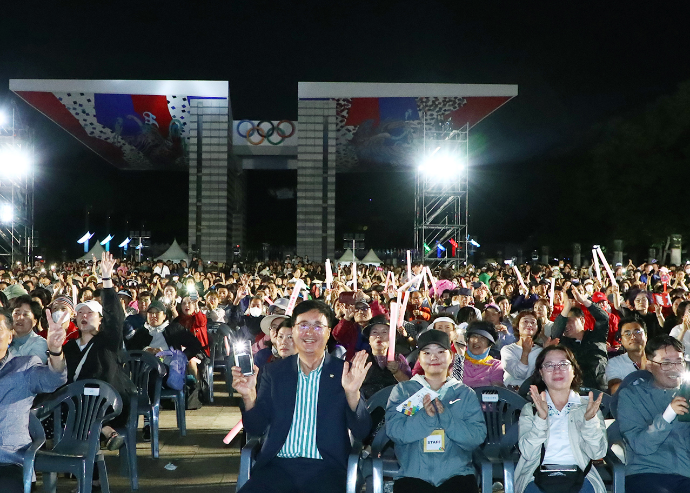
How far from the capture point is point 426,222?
1369 inches

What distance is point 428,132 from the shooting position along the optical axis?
35.2 meters

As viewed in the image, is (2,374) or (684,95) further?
(684,95)

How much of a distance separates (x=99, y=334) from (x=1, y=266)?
24190 millimetres

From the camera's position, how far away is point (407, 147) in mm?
41821

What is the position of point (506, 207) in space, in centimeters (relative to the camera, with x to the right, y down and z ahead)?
(1482, -358, 8026)

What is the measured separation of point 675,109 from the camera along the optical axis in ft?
120

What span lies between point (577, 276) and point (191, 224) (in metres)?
22.9

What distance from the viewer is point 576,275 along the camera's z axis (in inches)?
885

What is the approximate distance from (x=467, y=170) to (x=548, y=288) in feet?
75.7

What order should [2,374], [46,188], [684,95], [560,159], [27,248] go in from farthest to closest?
[46,188], [560,159], [684,95], [27,248], [2,374]

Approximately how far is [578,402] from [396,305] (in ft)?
5.40

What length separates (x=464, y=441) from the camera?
426cm

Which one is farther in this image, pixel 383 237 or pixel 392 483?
pixel 383 237

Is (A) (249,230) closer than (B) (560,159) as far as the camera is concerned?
No

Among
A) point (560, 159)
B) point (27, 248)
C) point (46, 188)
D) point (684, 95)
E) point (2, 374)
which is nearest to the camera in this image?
point (2, 374)

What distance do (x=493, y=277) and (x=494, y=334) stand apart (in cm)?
1106

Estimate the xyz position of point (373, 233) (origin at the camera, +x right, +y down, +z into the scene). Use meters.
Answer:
(2.49, -1.10, 76.02)

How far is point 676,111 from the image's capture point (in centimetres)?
3656

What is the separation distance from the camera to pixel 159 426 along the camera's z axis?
789 centimetres

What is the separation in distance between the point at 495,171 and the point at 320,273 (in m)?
55.3

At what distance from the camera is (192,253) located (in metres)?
40.3

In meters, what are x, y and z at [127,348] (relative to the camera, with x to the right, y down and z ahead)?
(-2.08, 0.98, 8.17)
